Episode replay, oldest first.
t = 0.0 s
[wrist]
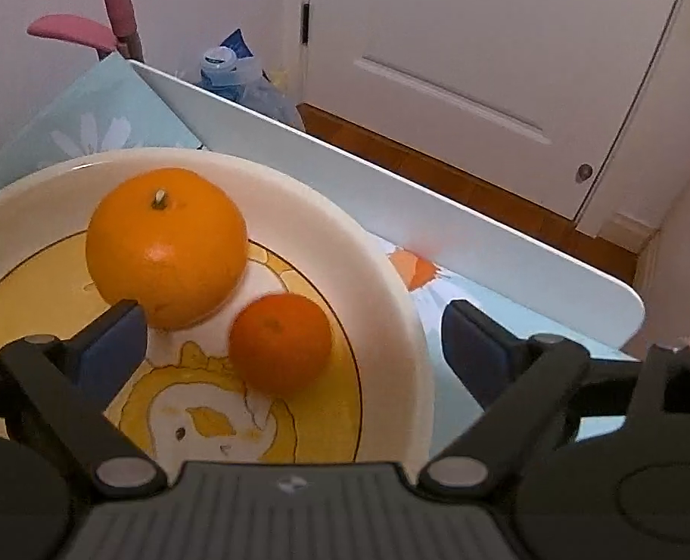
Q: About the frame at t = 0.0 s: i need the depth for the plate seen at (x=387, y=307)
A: 19.9 cm
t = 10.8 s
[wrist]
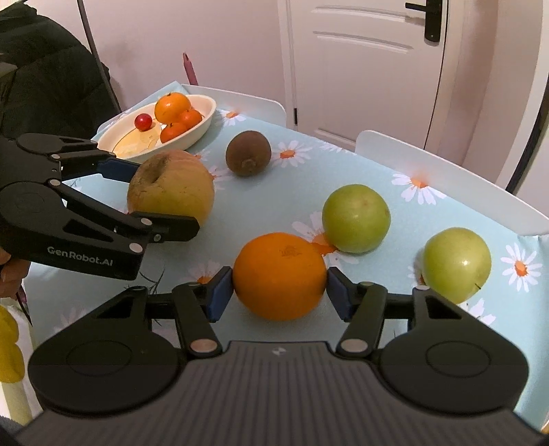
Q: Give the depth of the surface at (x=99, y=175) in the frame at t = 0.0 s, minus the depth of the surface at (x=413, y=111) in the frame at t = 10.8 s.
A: -72.7 cm
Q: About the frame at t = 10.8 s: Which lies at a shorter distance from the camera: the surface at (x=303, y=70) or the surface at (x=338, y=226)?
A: the surface at (x=338, y=226)
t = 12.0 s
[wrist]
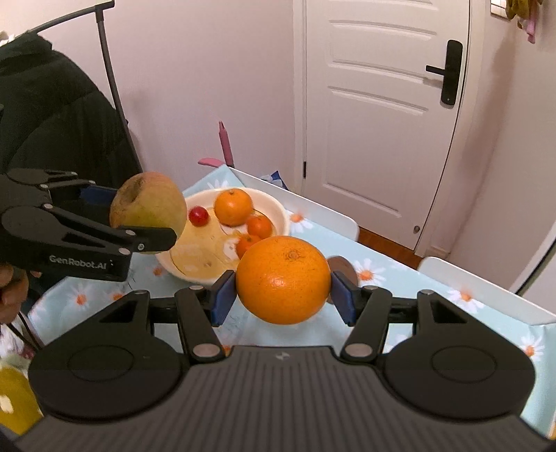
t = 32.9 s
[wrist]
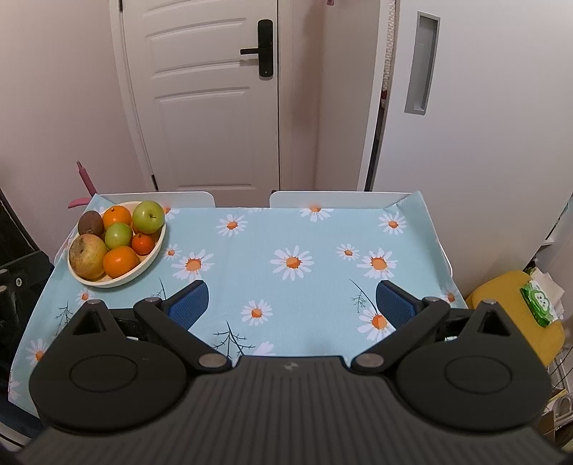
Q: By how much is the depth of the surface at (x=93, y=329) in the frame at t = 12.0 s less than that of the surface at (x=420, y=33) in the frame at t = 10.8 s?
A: 64.2 cm
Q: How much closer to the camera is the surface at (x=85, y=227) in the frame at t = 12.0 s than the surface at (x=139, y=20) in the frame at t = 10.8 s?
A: 47.9 cm
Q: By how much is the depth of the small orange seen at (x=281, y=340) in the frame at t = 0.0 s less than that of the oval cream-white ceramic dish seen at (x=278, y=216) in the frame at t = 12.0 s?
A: 20.5 cm
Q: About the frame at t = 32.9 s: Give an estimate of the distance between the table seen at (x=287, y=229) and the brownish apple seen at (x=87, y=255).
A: 33.3 cm
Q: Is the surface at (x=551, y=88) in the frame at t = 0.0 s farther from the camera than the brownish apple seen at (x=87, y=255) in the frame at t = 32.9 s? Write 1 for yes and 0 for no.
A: 1
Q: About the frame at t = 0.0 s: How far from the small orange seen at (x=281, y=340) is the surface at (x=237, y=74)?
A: 68.9 cm
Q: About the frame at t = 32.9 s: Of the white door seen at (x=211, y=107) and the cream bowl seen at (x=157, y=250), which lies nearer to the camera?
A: the cream bowl
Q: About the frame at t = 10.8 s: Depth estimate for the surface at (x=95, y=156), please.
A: 16.2 cm
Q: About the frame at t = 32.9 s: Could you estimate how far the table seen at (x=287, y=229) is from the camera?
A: 45.4 cm
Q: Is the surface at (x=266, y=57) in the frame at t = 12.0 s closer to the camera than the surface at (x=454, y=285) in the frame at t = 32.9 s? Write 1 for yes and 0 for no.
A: 0
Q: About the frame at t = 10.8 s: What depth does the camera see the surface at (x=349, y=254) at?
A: 19.6 cm
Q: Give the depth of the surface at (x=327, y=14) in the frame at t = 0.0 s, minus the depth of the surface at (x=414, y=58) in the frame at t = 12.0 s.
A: 37.3 cm
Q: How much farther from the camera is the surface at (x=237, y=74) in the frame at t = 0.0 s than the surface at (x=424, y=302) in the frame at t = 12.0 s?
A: 70.2 cm
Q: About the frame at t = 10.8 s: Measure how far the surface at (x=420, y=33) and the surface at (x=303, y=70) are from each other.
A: 65.8 cm
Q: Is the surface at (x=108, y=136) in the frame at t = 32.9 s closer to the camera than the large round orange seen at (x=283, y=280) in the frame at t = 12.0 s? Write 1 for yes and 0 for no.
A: 0
